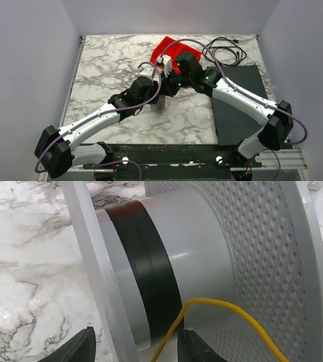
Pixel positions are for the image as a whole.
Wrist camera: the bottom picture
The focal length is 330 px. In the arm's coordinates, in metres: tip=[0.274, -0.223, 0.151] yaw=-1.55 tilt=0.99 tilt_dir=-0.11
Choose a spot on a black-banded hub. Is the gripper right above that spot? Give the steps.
Black-banded hub: at (174, 252)
Where the gripper would land: (136, 339)
Error right in the image ~ 0.016 m
Error up in the image ~ 0.039 m
Image right, in the arm's axes = (cos(yaw), sin(yaw)) = (cos(-1.55), sin(-1.55)) = (0.021, -1.000)
Image up, in the arm's axes = (-sin(yaw), cos(yaw)) = (1.000, 0.021)
Move = error right * image right + error up * image up = 0.016 * (0.021, -1.000) + 0.039 * (1.000, 0.021) = (0.039, -0.015) m
Target = tip + move = (0.274, -0.223) + (0.039, -0.015) = (0.313, -0.238) m
Length of the move = sqrt(0.039**2 + (-0.015)**2) = 0.042 m
Lined up (within 0.02 m)? 0.042 >= 0.02, so no
